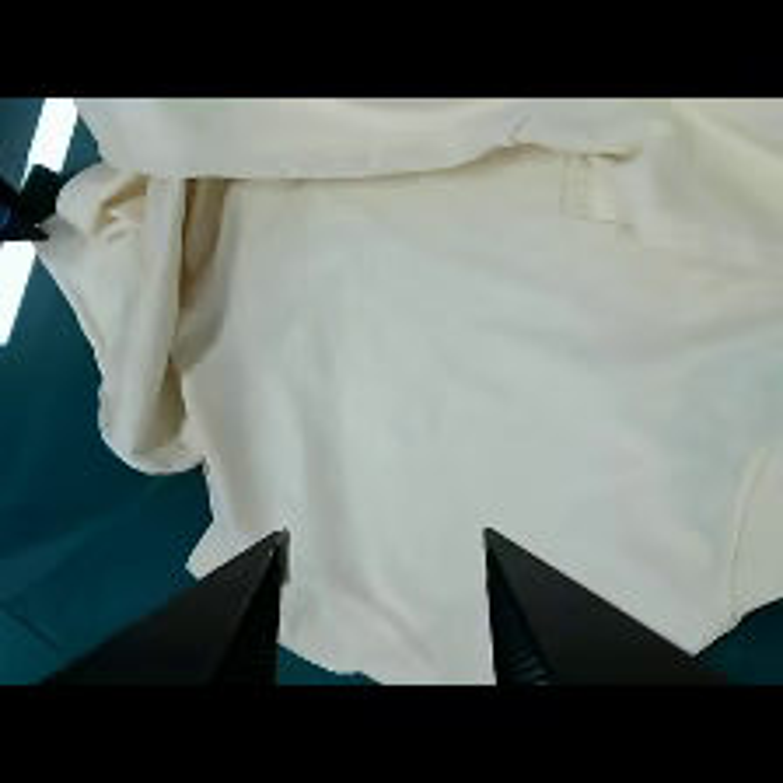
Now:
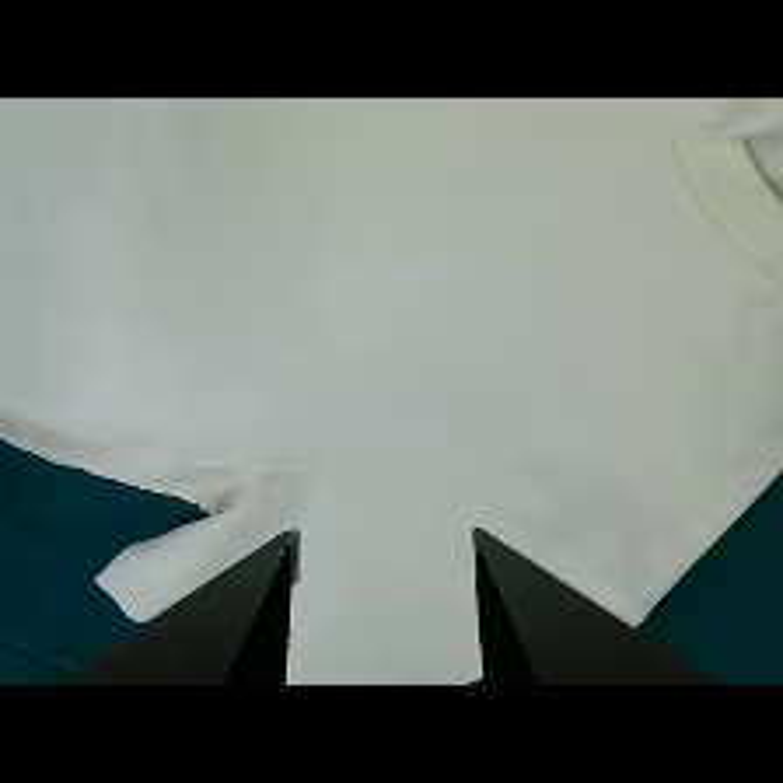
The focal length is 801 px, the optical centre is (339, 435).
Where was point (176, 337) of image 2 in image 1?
[385, 480]
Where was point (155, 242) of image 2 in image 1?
[388, 403]
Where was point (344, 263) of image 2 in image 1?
[543, 450]
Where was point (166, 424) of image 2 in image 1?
[357, 550]
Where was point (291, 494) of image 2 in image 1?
[453, 634]
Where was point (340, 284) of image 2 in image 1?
[536, 466]
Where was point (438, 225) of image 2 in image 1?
[630, 435]
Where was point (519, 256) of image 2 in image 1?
[695, 473]
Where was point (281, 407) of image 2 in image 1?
[461, 556]
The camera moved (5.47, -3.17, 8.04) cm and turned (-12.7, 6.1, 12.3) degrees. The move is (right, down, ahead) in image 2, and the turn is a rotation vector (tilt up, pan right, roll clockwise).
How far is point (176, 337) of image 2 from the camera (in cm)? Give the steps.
Same point in image 1: (385, 480)
Lens distortion: small
Corrected for the turn = (385, 480) rotated by (12.7, -6.1, -12.3) degrees = (289, 301)
Disparity in x = 289 - 176 = 113 px
Pixels from centre = 289 - 339 = -50 px
Depth = (focal length * move right - pixels from centre * move ahead) / disparity = (801 * 5.47 - (-50) * 8.04) / 113 = (4381.47 - (-402)) / 113 = 4783.47 / 113 = 42.3 cm
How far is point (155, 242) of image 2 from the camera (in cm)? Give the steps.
Same point in image 1: (388, 403)
Lens distortion: small
Corrected for the turn = (388, 403) rotated by (12.7, -6.1, -12.3) degrees = (275, 221)
Disparity in x = 275 - 155 = 120 px
Pixels from centre = 275 - 339 = -64 px
Depth = (focal length * move right - pixels from centre * move ahead) / disparity = (801 * 5.47 - (-64) * 8.04) / 120 = (4381.47 - (-514.56)) / 120 = 4896.03 / 120 = 40.8 cm
